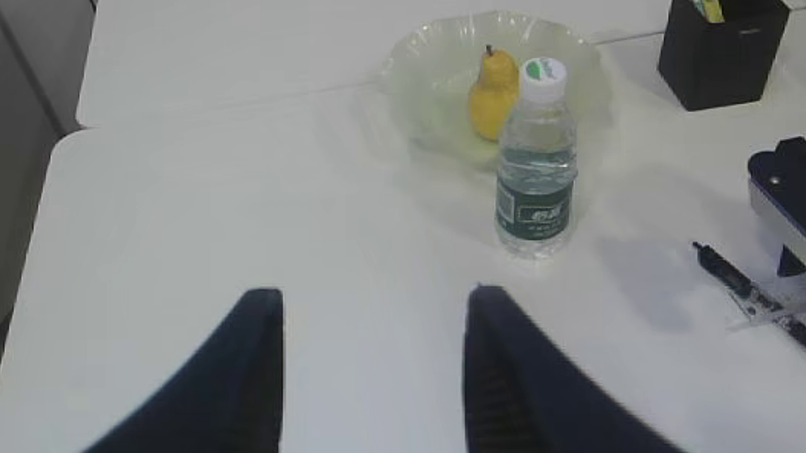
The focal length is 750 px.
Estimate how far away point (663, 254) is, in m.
0.61
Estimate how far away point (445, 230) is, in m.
0.65
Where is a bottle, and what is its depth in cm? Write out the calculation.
Pixel: (536, 167)
Edges: (500, 156), (576, 160)
Apparent span = sqrt((576 - 500)**2 + (160 - 156)**2) = 76 px
Physical span ~ 5.5 cm
Depth = focal length * physical span / apparent span = 750 * 5.5 / 76 = 54.3 cm
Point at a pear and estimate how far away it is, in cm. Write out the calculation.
Pixel: (496, 91)
Edges: (478, 134), (509, 54)
Apparent span = sqrt((509 - 478)**2 + (134 - 54)**2) = 86 px
Physical span ~ 8.1 cm
Depth = focal length * physical span / apparent span = 750 * 8.1 / 86 = 70.6 cm
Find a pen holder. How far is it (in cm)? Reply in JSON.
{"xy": [716, 65], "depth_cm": 68.9}
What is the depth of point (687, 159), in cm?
68.3
